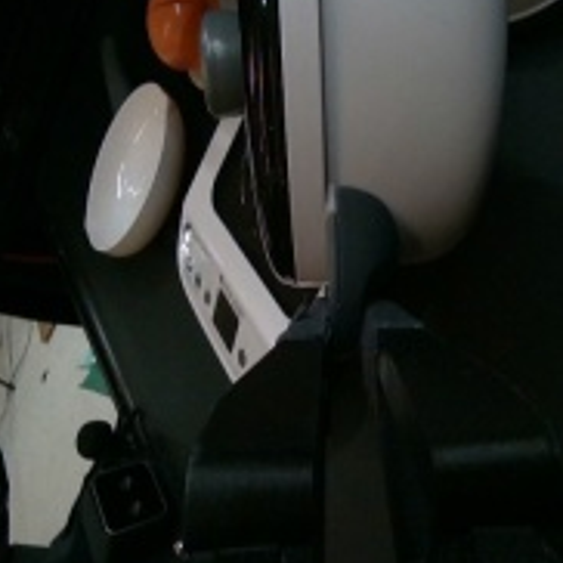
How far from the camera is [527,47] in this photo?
242mm

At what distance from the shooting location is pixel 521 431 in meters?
0.072

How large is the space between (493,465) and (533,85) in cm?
21.5

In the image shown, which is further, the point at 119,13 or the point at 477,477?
the point at 119,13

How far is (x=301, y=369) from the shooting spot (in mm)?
96

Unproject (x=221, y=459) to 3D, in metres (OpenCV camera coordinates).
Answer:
(-0.009, 0.020, 0.074)

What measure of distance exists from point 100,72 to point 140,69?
4.93 inches

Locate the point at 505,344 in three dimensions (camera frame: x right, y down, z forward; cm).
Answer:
(10.6, 2.3, 22.3)

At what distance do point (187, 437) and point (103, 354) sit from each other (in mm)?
158

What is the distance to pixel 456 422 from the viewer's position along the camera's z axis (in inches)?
2.98

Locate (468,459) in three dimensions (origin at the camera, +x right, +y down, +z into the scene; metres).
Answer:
(0.028, 0.020, 0.070)

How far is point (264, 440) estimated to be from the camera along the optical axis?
77mm

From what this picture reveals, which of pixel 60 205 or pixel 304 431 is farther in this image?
pixel 60 205

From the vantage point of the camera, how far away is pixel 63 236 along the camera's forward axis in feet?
2.045

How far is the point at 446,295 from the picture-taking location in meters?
0.249

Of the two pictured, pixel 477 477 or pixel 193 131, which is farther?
pixel 193 131

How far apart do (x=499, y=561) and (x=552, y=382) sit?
164 mm

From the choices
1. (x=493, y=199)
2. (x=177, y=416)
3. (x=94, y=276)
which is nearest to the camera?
(x=493, y=199)

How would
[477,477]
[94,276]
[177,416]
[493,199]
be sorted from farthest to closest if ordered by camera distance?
[94,276]
[177,416]
[493,199]
[477,477]

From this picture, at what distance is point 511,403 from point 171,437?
0.342 meters

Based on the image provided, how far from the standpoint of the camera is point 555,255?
0.704 feet

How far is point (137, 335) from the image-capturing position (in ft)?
1.483
